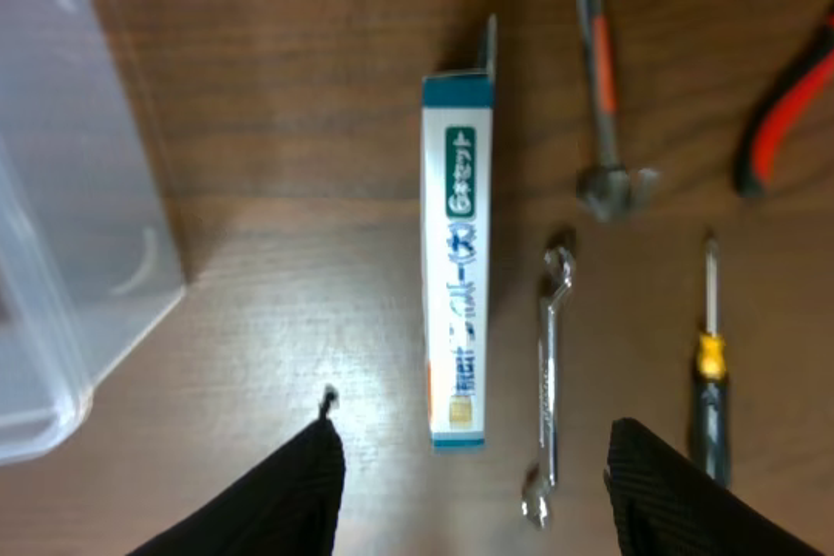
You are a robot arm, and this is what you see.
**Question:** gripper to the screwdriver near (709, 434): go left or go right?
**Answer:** Right

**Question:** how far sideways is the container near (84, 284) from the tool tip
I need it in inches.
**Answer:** Left by 7.3 in

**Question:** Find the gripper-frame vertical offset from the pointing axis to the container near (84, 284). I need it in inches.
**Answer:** Down by 1.2 in

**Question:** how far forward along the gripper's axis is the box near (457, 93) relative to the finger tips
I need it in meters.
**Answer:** 0.083 m

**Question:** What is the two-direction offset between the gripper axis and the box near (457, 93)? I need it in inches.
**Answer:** Left by 0.2 in, up by 2.3 in

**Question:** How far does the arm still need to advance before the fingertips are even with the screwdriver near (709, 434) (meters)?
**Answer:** 0.138 m

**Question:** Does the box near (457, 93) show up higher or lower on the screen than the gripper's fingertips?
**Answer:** Higher

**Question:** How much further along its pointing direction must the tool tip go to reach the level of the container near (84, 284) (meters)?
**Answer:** 0.139 m

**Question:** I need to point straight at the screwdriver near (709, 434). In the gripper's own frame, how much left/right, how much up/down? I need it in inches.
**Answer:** Right by 5.0 in, down by 4.7 in

